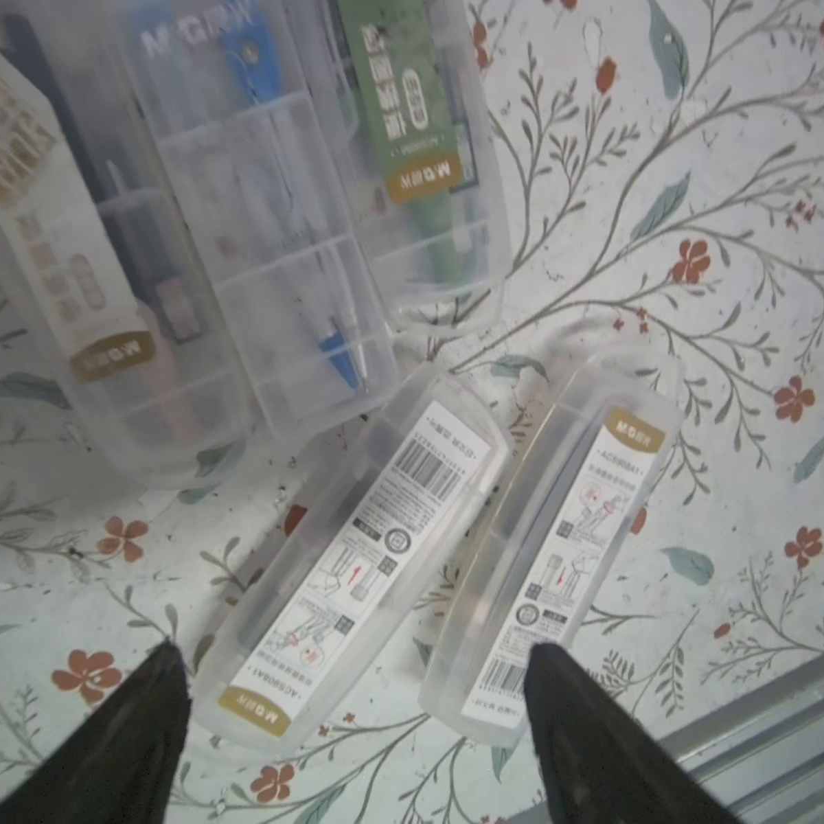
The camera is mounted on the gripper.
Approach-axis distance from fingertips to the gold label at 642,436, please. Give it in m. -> 0.070
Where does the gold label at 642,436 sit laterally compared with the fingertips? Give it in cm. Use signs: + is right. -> 9.0
